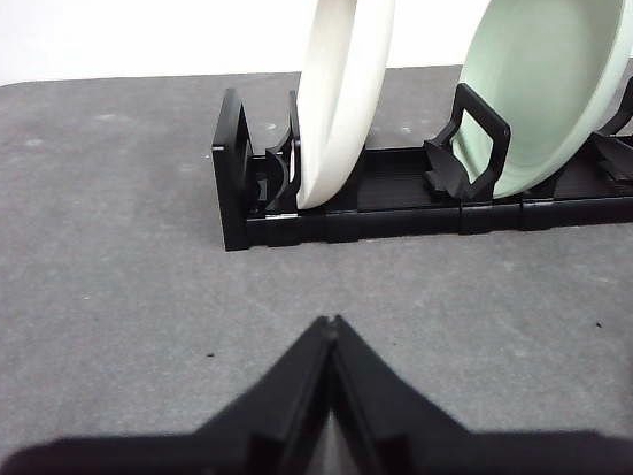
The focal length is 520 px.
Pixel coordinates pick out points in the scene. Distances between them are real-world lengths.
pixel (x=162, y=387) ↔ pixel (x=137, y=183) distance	230 mm
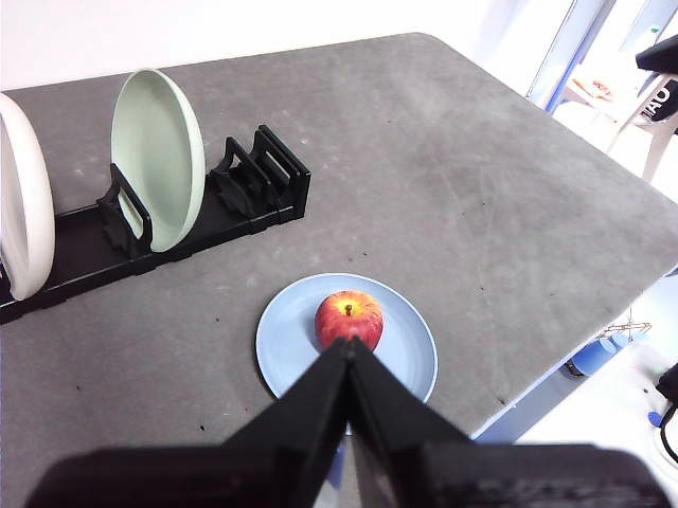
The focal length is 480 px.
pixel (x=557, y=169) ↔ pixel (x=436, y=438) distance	905 mm
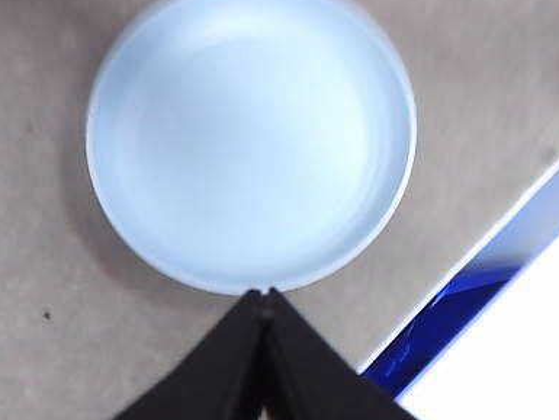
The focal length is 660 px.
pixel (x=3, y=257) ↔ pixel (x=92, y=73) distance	132 mm
